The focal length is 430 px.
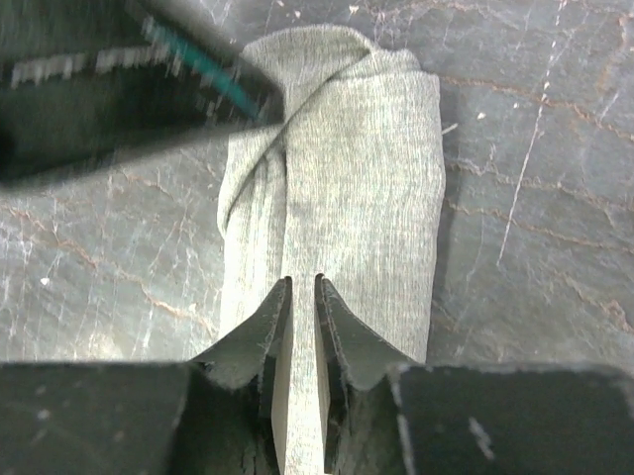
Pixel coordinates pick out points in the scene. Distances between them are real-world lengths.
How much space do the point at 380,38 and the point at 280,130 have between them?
58 mm

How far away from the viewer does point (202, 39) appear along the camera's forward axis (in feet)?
0.345

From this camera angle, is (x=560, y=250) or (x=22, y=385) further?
(x=560, y=250)

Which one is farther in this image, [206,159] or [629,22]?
[206,159]

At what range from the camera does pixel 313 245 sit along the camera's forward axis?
17.7cm

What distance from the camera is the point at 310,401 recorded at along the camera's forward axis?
0.600ft

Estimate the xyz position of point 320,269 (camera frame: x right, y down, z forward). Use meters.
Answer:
(0.001, 0.013, 0.175)

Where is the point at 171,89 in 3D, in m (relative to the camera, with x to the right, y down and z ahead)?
(-0.036, -0.037, 0.106)

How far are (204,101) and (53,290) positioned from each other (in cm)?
19.7

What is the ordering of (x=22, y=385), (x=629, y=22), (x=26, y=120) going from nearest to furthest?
(x=22, y=385)
(x=26, y=120)
(x=629, y=22)

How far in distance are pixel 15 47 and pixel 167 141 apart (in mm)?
37

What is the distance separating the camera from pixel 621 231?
0.154 meters

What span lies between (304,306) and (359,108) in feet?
0.266

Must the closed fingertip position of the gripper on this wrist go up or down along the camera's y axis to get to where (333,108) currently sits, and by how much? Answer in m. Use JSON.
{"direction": "up", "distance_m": 0.068}

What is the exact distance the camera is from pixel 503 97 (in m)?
0.166

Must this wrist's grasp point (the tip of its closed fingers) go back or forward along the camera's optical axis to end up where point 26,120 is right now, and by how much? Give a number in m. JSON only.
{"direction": "back", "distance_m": 0.059}

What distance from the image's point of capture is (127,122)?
10.4cm

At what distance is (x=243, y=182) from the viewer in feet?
0.615

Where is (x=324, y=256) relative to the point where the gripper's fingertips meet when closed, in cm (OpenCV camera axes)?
(0.8, -0.9, 2.6)

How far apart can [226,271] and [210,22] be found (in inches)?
4.88

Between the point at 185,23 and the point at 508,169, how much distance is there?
12.6cm

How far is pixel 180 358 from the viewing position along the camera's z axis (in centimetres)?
21.8

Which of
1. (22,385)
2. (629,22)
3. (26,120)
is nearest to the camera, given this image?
(22,385)

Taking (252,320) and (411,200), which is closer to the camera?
(252,320)

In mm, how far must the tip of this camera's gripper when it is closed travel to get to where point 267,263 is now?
38

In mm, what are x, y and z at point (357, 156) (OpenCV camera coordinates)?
(16, -32, 168)

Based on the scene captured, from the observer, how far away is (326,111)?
168 millimetres
